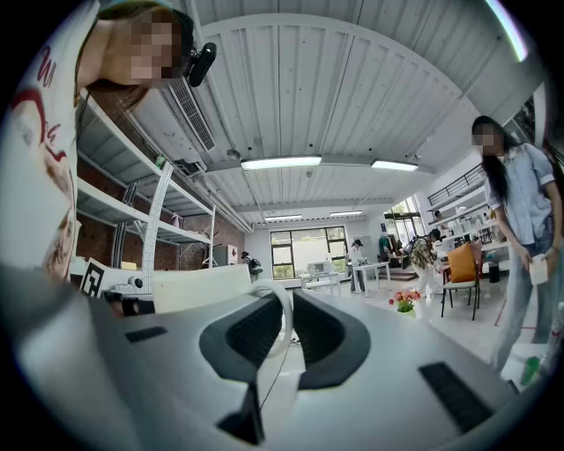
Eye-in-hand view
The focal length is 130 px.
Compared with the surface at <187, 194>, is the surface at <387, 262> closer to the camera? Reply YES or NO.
NO
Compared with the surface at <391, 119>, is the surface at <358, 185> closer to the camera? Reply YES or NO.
NO
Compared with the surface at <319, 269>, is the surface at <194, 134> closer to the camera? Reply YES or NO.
YES
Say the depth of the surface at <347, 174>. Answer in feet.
9.5 feet
